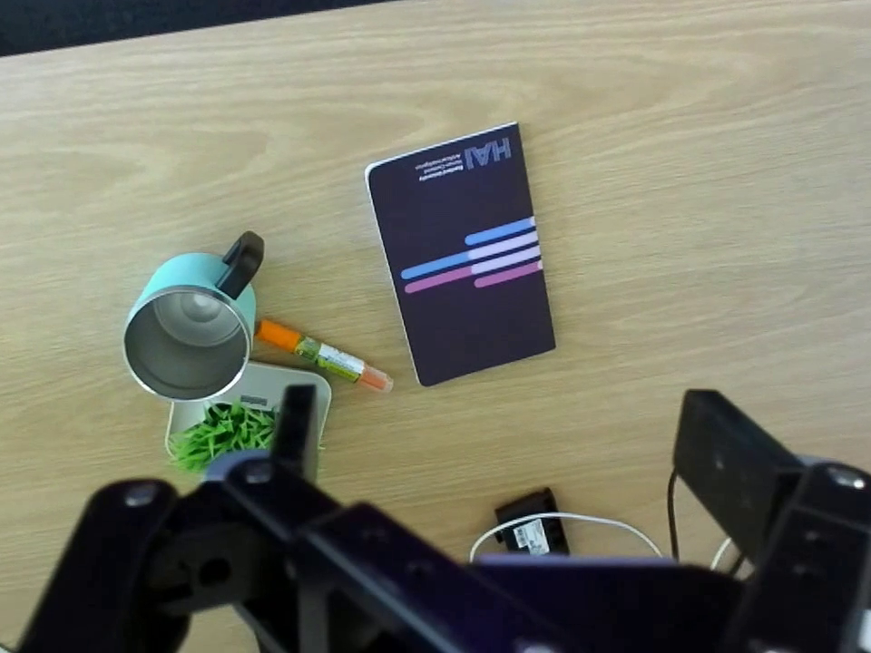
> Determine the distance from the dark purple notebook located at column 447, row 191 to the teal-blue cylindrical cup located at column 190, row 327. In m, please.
0.249 metres
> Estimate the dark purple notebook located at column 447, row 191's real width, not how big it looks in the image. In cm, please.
12.9 centimetres
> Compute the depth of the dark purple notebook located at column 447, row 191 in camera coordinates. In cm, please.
54.9 centimetres
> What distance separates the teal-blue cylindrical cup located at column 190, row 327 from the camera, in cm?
57.6 centimetres
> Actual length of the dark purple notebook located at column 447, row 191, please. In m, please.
0.204 metres
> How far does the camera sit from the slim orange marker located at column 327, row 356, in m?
0.581 metres
